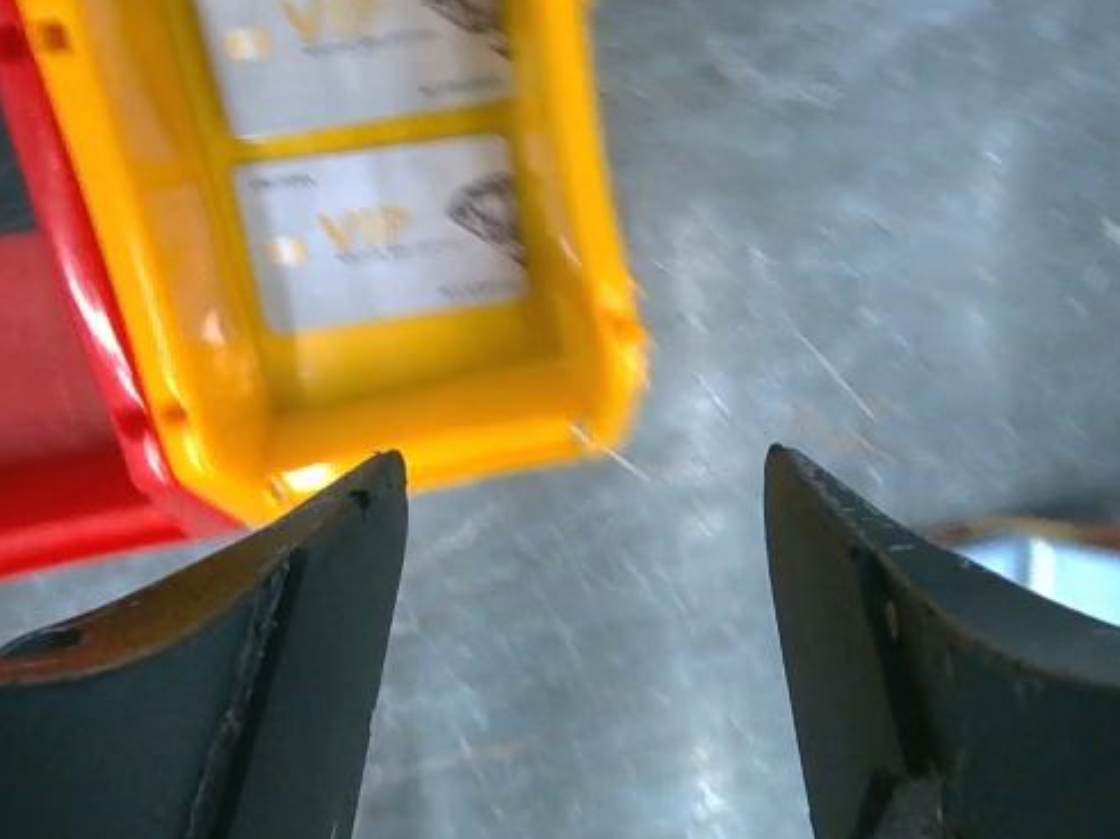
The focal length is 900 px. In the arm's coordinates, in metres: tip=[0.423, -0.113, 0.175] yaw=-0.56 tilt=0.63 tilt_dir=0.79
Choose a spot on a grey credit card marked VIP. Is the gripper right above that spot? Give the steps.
Grey credit card marked VIP: pixel (345, 23)
Going straight down, the gripper lands at: (511, 298)
Gap right in the image ~ -0.048 m
Gap up in the image ~ 0.086 m
Image right, in the arm's axes = (cos(yaw), sin(yaw)) = (cos(-0.56), sin(-0.56)) = (0.847, -0.531)
Image up, in the arm's axes = (-sin(yaw), cos(yaw)) = (0.531, 0.847)
Move = gap right * image right + gap up * image up = -0.048 * (0.847, -0.531) + 0.086 * (0.531, 0.847) = (0.005, 0.098) m
New position = tip + move = (0.423, -0.113) + (0.005, 0.098) = (0.428, -0.015) m
Distance to move = sqrt(0.005**2 + 0.098**2) = 0.098 m
Lined up (within 0.02 m)? 0.098 >= 0.02, so no
